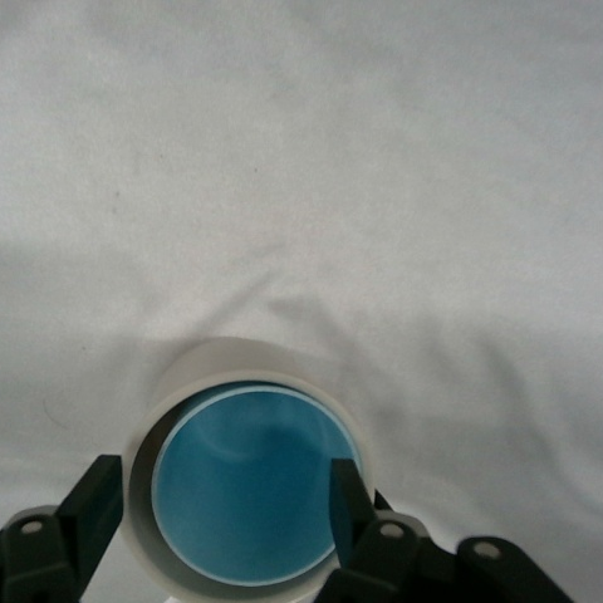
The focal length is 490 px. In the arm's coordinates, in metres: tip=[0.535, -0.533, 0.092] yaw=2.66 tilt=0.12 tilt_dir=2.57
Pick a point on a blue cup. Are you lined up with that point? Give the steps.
Blue cup: at (243, 465)
Where the gripper would land: (217, 421)
Error right in the image ≈ 0.012 m
Error up in the image ≈ -0.020 m
Image right, in the arm's axes = (cos(yaw), sin(yaw)) = (cos(2.66), sin(2.66)) = (-0.886, 0.463)
Image up, in the arm's axes = (-sin(yaw), cos(yaw)) = (-0.463, -0.886)
Move = error right × image right + error up × image up = 0.012 × (-0.886, 0.463) + (-0.020) × (-0.463, -0.886) = (-0.001, 0.023) m
New position = tip + move = (0.535, -0.533) + (-0.001, 0.023) = (0.534, -0.510) m
Length of the move = √((-0.001)² + 0.023²) = 0.023 m
Lined up (within 0.02 m)? 0.023 ≥ 0.02, so no
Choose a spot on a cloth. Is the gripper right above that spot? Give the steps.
Cloth: at (396, 191)
Where the gripper would land: (217, 421)
Error right in the image ≈ 0.097 m
Error up in the image ≈ 0.110 m
Image right, in the arm's axes = (cos(yaw), sin(yaw)) = (cos(2.66), sin(2.66)) = (-0.886, 0.463)
Image up, in the arm's axes = (-sin(yaw), cos(yaw)) = (-0.463, -0.886)
Move = error right × image right + error up × image up = 0.097 × (-0.886, 0.463) + 0.110 × (-0.463, -0.886) = (-0.137, -0.053) m
New position = tip + move = (0.535, -0.533) + (-0.137, -0.053) = (0.398, -0.586) m
Length of the move = √((-0.137)² + (-0.053)²) = 0.147 m
Lined up (within 0.02 m)? 0.147 ≥ 0.02, so no
